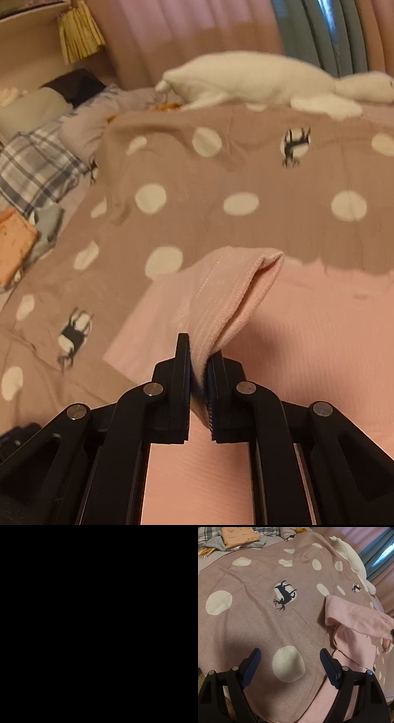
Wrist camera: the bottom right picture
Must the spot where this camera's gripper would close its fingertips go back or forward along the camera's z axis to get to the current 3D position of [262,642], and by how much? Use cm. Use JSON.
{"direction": "forward", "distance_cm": 3.2}

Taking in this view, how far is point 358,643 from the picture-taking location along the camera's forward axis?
322 millimetres

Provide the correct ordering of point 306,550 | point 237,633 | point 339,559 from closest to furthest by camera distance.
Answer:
point 237,633, point 306,550, point 339,559

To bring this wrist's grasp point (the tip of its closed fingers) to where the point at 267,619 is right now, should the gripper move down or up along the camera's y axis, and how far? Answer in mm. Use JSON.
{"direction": "up", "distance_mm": 47}

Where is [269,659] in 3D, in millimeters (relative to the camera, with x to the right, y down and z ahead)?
(-47, 62, 155)

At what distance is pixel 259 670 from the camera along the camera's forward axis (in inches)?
5.43

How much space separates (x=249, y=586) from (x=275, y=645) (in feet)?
0.524

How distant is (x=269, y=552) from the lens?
12.41 inches

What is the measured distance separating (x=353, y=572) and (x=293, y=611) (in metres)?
0.620

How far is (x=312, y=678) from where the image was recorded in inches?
6.85

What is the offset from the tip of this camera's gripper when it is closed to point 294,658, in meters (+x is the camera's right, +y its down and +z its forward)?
(0.004, 0.030, 0.046)

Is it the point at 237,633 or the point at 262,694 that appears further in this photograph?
the point at 237,633

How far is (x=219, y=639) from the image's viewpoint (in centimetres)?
12.2

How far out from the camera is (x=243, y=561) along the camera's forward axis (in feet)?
0.726

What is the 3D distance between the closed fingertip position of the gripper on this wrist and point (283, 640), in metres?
0.054

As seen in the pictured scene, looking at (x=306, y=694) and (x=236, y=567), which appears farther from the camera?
(x=236, y=567)

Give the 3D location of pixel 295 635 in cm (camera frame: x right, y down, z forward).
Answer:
(0.0, 2.2, 20.3)

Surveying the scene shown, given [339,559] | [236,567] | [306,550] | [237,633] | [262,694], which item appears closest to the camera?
[262,694]

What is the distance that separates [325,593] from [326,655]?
312mm

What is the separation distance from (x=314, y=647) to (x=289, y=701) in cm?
13.6

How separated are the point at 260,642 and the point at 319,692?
0.555 ft

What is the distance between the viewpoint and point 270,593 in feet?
0.715

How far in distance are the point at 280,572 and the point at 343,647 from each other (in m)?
0.322

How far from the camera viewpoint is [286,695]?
137 mm

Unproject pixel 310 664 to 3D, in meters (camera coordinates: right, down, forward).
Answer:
(0.033, 0.085, 0.188)

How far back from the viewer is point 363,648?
13.20 inches

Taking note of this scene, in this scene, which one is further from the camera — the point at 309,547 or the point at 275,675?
the point at 309,547
